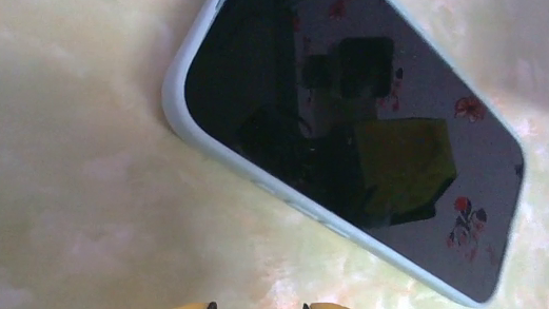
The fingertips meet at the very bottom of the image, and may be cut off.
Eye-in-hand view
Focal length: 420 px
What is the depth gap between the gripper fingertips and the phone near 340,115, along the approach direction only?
Something like 1.7 inches.

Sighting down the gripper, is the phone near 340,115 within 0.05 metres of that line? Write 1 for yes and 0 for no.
1

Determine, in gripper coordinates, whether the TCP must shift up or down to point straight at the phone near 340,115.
It's up in the gripper's frame.

